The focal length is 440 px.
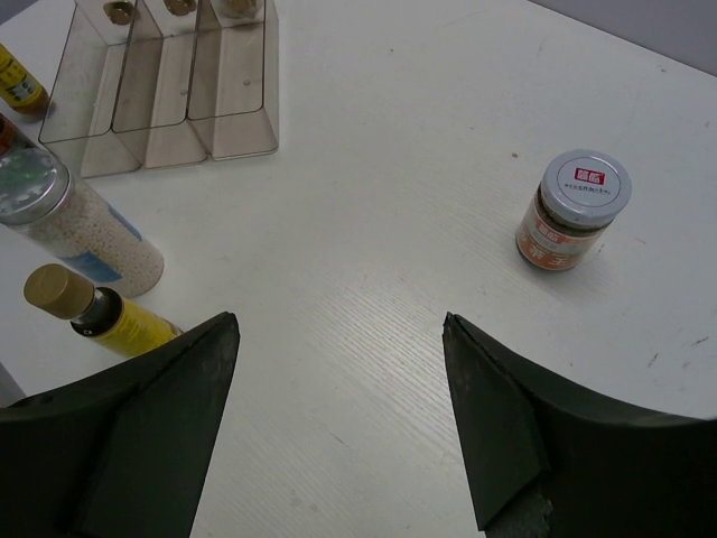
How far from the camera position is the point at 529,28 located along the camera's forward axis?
0.52 meters

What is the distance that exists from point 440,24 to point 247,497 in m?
0.56

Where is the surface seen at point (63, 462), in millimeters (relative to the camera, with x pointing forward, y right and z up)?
(61, -42, -26)

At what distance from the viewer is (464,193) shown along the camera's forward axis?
1.430 ft

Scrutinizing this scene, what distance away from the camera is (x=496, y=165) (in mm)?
446

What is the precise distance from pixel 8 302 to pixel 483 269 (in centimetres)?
46.7

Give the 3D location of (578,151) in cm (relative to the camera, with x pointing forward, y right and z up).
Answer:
(32.8, 16.5, 9.3)

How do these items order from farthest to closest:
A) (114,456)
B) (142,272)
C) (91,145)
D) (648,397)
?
(91,145), (142,272), (648,397), (114,456)

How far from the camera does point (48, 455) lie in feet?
0.19

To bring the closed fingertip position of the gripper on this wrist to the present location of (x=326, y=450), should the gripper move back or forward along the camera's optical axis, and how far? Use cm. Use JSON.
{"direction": "forward", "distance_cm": 19.9}

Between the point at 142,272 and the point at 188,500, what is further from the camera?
the point at 142,272

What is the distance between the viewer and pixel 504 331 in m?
0.38

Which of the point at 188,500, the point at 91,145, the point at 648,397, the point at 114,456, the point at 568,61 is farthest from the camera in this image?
the point at 568,61

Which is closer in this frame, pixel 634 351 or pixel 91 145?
pixel 634 351

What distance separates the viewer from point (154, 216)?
0.46m

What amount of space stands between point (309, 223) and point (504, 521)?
1.222 feet

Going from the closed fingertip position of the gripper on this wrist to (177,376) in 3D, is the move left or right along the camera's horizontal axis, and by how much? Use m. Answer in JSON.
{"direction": "left", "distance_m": 0.035}

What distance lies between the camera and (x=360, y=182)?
1.490ft

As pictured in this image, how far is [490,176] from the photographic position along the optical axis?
0.44m

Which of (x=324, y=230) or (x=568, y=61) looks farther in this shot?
(x=568, y=61)

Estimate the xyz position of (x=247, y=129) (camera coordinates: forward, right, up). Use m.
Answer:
(0.446, -0.114, 0.149)

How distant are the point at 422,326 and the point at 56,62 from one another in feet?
1.98

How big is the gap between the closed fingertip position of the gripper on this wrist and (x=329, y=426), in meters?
0.23

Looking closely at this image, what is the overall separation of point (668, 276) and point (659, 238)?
38mm

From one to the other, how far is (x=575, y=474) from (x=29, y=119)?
0.69 metres

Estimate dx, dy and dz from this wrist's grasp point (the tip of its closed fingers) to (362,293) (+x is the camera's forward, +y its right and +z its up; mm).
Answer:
(253, 10, 1)

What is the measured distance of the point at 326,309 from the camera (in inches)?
15.68
